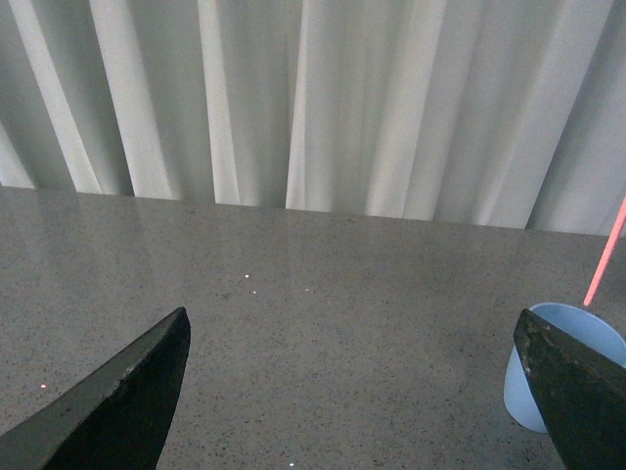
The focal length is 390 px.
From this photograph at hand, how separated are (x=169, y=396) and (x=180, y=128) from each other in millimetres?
656

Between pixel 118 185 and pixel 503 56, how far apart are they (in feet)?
2.273

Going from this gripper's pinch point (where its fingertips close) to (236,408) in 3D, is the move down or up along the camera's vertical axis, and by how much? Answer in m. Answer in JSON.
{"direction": "down", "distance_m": 0.135}

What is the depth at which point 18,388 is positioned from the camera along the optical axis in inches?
14.80

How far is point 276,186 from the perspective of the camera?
0.722m

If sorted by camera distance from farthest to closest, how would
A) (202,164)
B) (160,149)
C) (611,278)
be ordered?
(202,164) → (160,149) → (611,278)

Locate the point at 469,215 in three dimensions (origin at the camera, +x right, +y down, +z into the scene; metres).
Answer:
(0.280, -0.044, 0.693)

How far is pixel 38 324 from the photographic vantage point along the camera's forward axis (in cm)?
44.9

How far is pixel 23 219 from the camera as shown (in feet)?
2.171

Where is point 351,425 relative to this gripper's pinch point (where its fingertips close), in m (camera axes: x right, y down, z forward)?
(0.026, 0.145, 0.248)

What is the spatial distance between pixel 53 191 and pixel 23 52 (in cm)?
25.5

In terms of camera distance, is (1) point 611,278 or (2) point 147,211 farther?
(2) point 147,211

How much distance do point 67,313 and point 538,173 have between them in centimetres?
69.5

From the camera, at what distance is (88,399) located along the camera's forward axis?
67 mm

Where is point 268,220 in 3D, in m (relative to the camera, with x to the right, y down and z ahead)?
(-0.076, -0.034, 0.672)

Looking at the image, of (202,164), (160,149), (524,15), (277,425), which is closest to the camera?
(277,425)

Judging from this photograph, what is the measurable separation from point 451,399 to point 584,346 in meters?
0.327

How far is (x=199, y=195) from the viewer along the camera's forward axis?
2.469 ft

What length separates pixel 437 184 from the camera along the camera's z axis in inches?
25.43

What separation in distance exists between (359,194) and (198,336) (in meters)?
0.386

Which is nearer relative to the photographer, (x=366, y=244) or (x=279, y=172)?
(x=366, y=244)

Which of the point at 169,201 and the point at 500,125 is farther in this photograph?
the point at 169,201

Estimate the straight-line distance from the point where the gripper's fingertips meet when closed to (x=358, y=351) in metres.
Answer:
0.341

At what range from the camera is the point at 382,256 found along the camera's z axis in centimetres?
58.6

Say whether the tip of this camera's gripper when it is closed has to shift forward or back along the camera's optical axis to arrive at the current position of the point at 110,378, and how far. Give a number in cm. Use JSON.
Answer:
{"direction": "back", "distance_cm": 3.0}

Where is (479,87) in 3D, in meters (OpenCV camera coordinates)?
(0.244, -0.223, 0.566)

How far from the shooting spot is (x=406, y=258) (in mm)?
582
